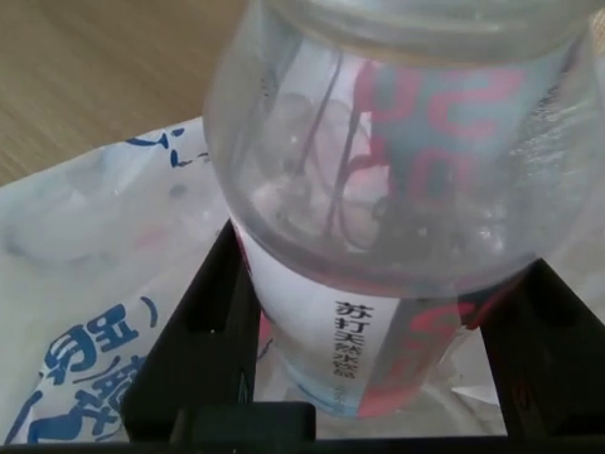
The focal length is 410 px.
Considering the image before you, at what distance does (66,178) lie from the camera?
11.1 cm

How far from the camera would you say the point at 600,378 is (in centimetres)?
6.5

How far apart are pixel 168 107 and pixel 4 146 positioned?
0.339ft

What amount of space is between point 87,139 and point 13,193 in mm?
190

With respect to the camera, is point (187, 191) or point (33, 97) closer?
point (187, 191)

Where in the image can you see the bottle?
(409, 201)

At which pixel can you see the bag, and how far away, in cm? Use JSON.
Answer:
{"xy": [62, 264], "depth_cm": 11.6}

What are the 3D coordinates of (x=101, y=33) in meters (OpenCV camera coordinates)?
(-0.163, -0.158, 0.343)

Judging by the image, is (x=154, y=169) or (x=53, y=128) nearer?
(x=154, y=169)

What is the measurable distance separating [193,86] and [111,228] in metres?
0.216

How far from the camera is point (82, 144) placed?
272 mm

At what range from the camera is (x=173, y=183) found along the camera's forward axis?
12.2 centimetres

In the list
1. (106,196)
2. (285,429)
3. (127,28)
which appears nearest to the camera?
(285,429)

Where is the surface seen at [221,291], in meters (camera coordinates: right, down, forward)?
(-0.018, 0.014, 0.092)

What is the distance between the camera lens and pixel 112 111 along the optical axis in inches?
11.43

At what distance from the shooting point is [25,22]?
352mm

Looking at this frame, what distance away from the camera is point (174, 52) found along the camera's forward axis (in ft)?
1.079

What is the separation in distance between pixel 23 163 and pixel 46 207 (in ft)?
0.623

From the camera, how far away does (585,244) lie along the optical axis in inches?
9.29
